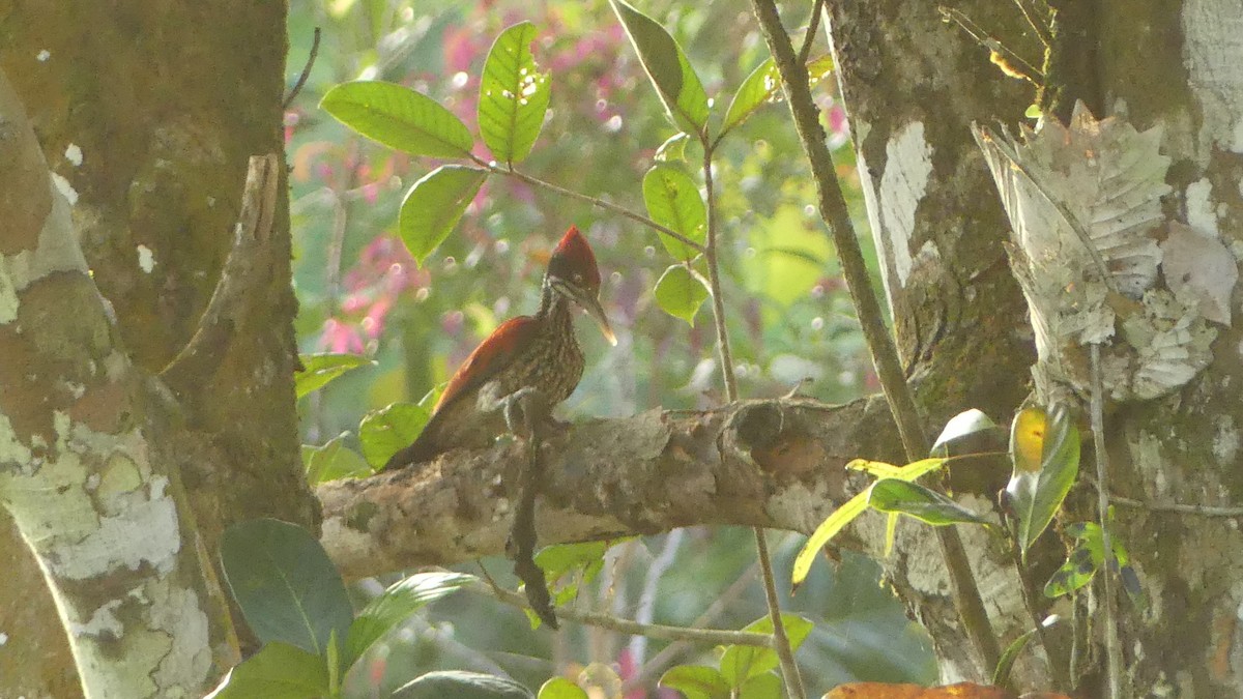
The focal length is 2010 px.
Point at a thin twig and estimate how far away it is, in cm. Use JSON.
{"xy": [729, 391], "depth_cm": 188.6}
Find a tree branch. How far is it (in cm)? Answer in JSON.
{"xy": [611, 483], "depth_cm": 195.3}
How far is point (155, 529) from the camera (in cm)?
150.7
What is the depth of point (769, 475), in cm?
179.8
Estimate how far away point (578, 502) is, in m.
1.986
